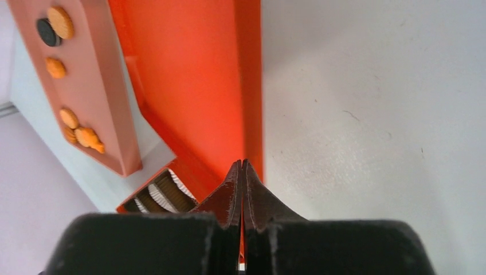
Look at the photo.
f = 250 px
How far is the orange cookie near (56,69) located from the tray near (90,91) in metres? around 0.073 meters
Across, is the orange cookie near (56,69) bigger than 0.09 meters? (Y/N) N
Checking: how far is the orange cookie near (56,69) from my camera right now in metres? around 0.462 meters
